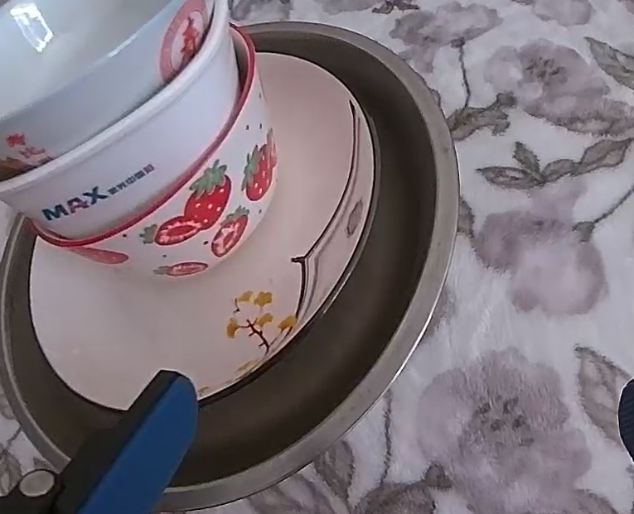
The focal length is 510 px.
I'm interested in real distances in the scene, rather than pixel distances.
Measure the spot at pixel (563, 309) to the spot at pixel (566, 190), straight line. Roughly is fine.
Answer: 6 centimetres
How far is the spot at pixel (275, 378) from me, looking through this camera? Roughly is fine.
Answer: 16 centimetres
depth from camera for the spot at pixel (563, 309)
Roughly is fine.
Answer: 20 centimetres
